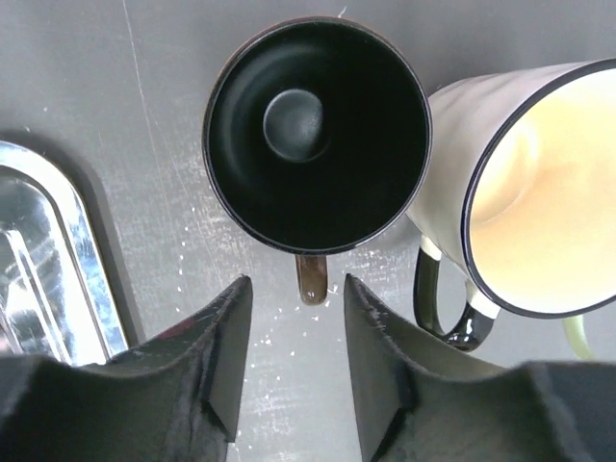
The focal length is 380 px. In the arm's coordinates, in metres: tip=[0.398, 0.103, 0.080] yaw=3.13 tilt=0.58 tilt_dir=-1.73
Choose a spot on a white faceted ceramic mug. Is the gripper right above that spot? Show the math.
White faceted ceramic mug: pixel (514, 201)
Spot straight below the gripper: (298, 285)
Gap right in the image ≈ 0.123 m
Gap up in the image ≈ 0.021 m
Image right, in the arm's axes = (cos(yaw), sin(yaw)) = (cos(3.13), sin(3.13)) = (-1.000, 0.012)
Image up, in the arm's axes = (-sin(yaw), cos(yaw)) = (-0.012, -1.000)
Move = gap right × image right + gap up × image up = 0.123 × (-1.000, 0.012) + 0.021 × (-0.012, -1.000) = (-0.123, -0.020) m
Target = tip + move = (0.398, 0.103) + (-0.123, -0.020) = (0.275, 0.083) m
Length of the move = √((-0.123)² + (-0.020)²) = 0.125 m
Lined up (within 0.02 m)? 0.125 ≥ 0.02, so no
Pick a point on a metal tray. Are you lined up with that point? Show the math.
Metal tray: pixel (59, 313)
Spot straight below the gripper: (298, 285)
Gap right in the image ≈ -0.130 m
Gap up in the image ≈ -0.042 m
Image right, in the arm's axes = (cos(yaw), sin(yaw)) = (cos(3.13), sin(3.13)) = (-1.000, 0.012)
Image up, in the arm's axes = (-sin(yaw), cos(yaw)) = (-0.012, -1.000)
Move = gap right × image right + gap up × image up = -0.130 × (-1.000, 0.012) + (-0.042) × (-0.012, -1.000) = (0.131, 0.040) m
Target = tip + move = (0.398, 0.103) + (0.131, 0.040) = (0.529, 0.143) m
Length of the move = √(0.131² + 0.040²) = 0.137 m
Lined up (within 0.02 m)? 0.137 ≥ 0.02, so no
